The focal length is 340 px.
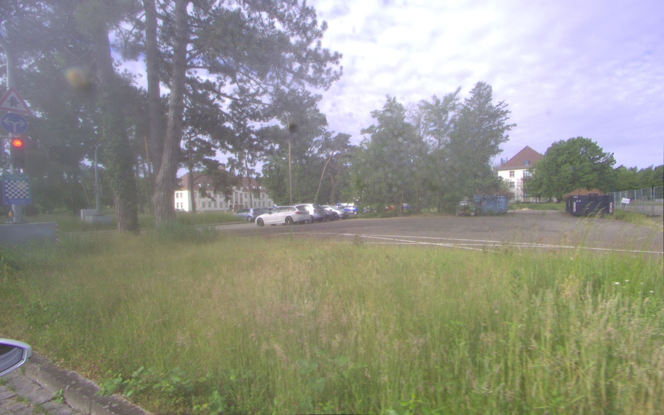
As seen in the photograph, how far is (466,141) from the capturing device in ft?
95.6

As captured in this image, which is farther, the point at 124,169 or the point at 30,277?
the point at 124,169

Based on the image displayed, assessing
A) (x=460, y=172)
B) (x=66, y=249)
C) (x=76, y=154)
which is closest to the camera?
(x=66, y=249)

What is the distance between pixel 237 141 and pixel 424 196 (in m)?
18.8

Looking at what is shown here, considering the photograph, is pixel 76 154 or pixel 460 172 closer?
pixel 460 172

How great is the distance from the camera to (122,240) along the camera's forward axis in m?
10.5

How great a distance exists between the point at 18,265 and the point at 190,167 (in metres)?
34.5

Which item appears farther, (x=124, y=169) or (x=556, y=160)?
(x=556, y=160)

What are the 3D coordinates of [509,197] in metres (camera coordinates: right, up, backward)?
(16.07, 1.40, -30.83)

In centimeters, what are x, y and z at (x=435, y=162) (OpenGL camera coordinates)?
(966, 459, -3175)

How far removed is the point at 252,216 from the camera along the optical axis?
37.1 metres

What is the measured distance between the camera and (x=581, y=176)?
6369 centimetres

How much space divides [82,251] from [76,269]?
88.7 inches

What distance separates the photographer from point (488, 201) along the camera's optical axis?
94.4 ft

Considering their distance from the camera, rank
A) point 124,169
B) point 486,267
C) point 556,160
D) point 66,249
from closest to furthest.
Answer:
point 486,267
point 66,249
point 124,169
point 556,160

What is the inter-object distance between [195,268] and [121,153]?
335 inches

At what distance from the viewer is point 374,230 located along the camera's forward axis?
14.6m

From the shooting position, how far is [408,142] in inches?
1112

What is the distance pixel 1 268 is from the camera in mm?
6583

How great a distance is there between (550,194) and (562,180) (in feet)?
13.3

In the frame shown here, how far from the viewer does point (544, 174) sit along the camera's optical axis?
67.0 m

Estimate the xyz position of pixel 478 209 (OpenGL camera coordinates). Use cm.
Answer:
(1176, 32, -2742)

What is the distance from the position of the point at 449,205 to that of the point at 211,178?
25789 mm
